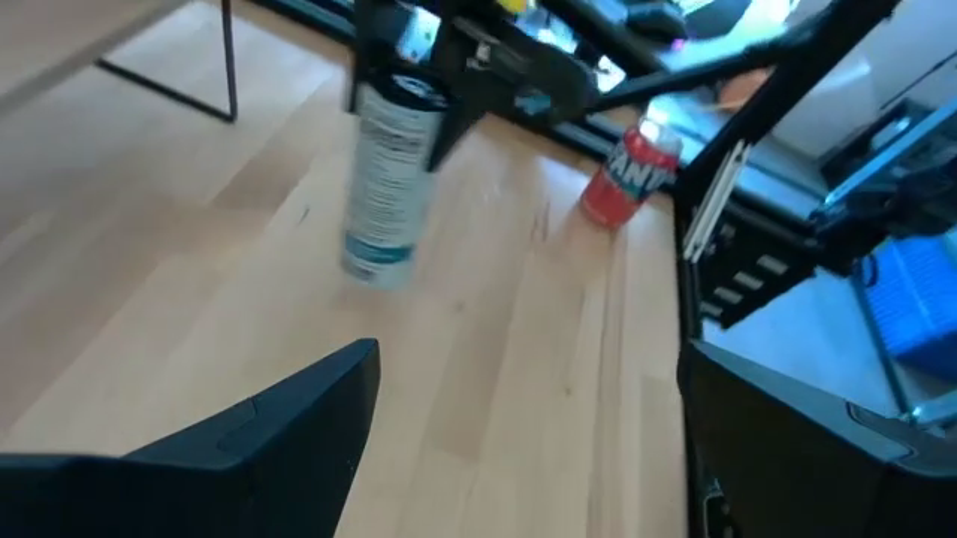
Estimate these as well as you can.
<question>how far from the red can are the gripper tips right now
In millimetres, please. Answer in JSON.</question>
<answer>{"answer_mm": 442}</answer>
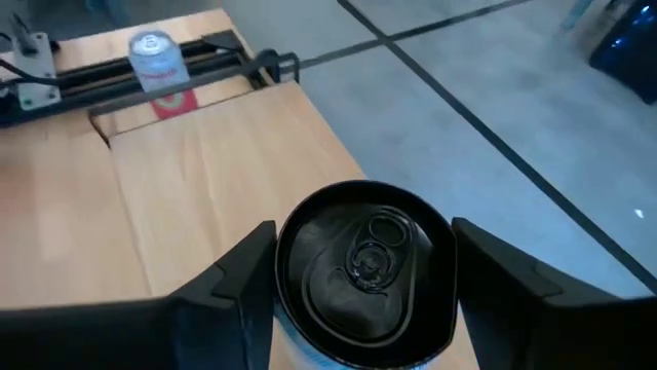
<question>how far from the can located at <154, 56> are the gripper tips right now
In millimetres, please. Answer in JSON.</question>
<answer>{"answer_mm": 439}</answer>
